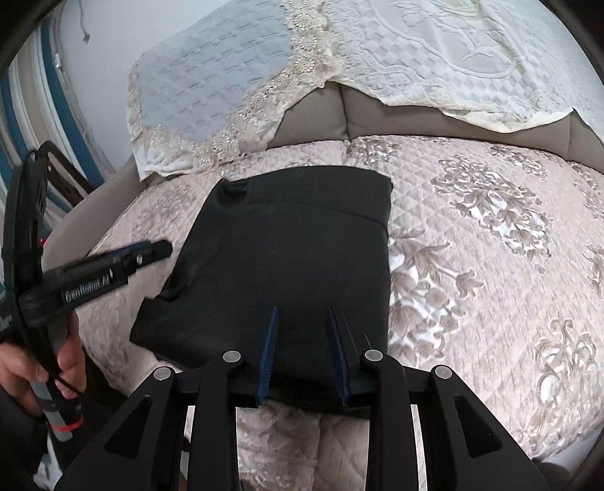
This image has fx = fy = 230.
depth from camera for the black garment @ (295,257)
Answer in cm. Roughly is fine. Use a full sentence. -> The estimated depth of the black garment @ (295,257) from the camera is 18 cm.
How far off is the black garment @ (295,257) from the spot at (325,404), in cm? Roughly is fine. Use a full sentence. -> The distance from the spot at (325,404) to the black garment @ (295,257) is 11 cm.
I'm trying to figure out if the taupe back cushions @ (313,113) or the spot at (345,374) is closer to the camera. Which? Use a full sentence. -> Of the spot at (345,374) and the taupe back cushions @ (313,113), the one nearer the lens is the spot at (345,374).
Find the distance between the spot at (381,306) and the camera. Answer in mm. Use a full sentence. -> The z-distance from the camera to the spot at (381,306) is 159 mm.
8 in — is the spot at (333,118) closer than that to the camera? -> nope
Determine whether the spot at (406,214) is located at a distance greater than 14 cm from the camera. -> yep
